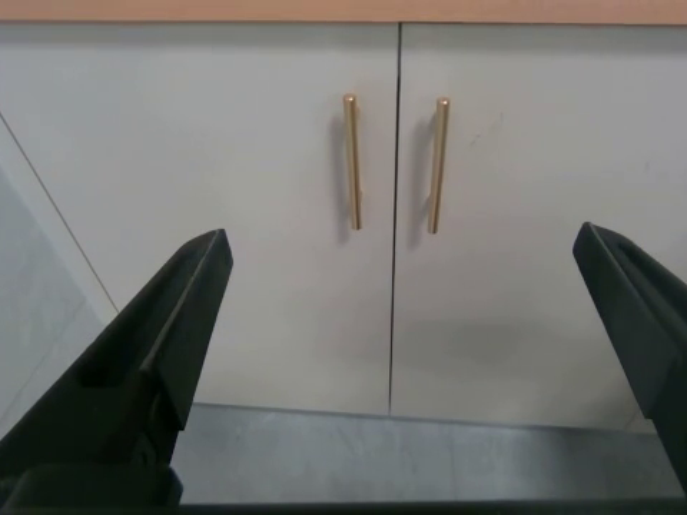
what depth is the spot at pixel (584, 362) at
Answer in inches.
24.9 inches
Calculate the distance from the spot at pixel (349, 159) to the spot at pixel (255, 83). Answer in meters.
0.102 meters
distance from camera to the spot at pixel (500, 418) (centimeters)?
75.3 centimeters
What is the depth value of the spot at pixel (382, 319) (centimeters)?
59.9 centimeters
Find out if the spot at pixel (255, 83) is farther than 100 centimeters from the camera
no
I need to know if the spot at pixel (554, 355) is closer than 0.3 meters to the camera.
no
